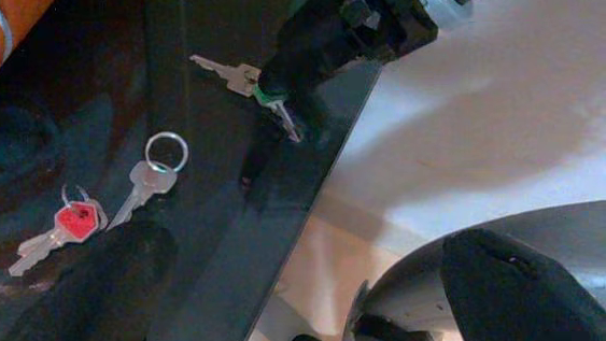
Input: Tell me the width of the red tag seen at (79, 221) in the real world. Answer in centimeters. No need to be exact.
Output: 2
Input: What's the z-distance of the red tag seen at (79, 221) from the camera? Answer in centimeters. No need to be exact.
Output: 22
